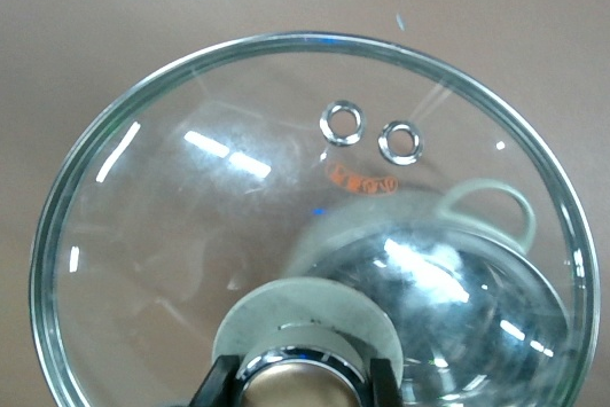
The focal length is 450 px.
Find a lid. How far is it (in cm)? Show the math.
Location: (176, 224)
Endpoints: (41, 223), (592, 247)
Apparent size = √((592 - 41)² + (247 - 223)²) = 552 px
Physical size ≈ 22.2 cm
Distance from the camera = focal length · physical size / apparent size = 450 · 22.2 / 552 = 18.1 cm
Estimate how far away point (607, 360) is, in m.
0.468
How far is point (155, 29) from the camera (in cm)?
41.9
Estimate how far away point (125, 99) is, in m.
0.166
